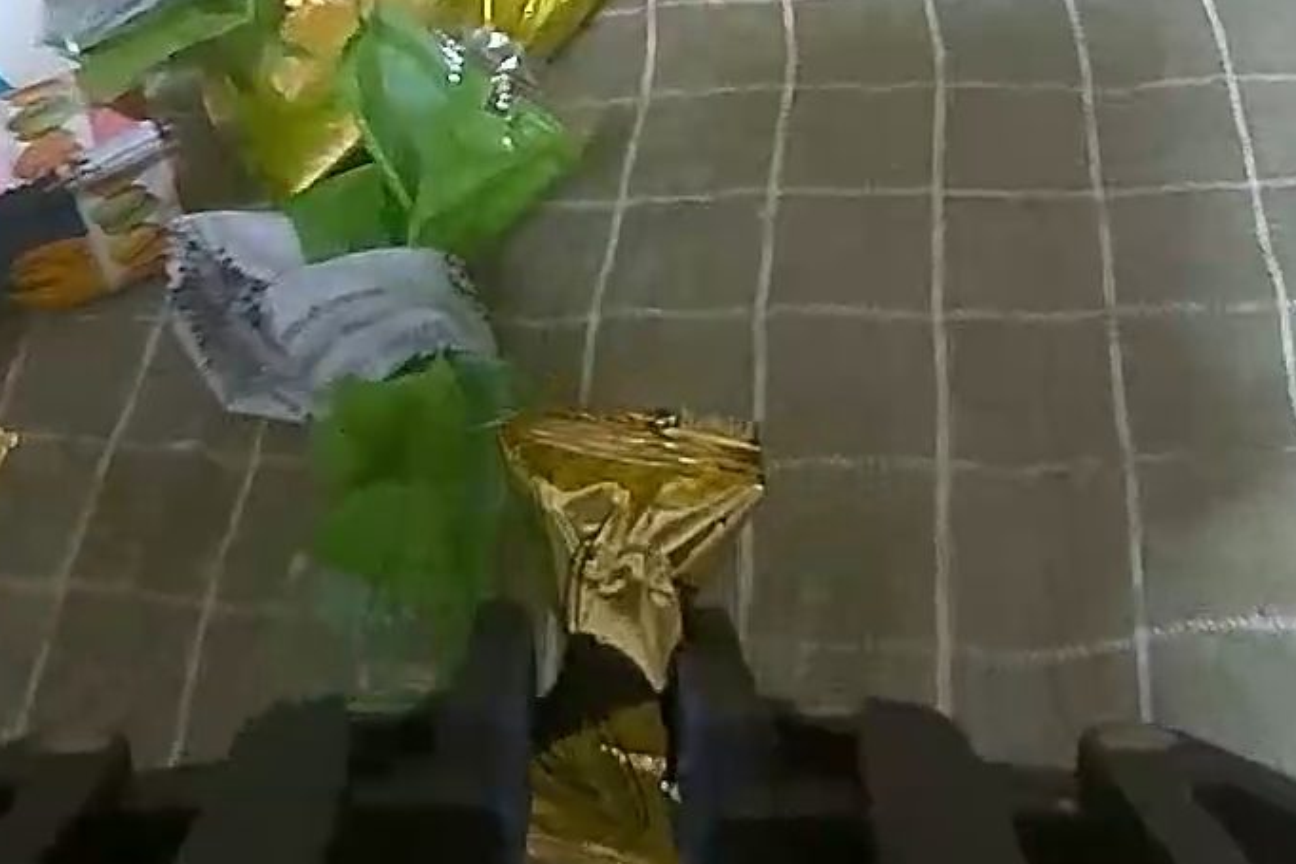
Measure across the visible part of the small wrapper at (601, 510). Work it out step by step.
Actual span ≈ 2.3 cm
Opposite edges: (507, 462), (703, 562)
Span in the image = √((703 − 507)² + (562 − 462)²) = 220 px
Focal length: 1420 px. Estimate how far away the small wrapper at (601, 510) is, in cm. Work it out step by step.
Depth = focal length × actual span / span in the image = 1420 × 2.3 / 220 = 14.8 cm
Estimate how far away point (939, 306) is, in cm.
23.2
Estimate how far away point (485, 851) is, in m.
0.086
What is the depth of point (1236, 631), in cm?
18.4
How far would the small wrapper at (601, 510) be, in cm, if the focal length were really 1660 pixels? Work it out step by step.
Depth = focal length × actual span / span in the image = 1660 × 2.3 / 220 = 17.4 cm
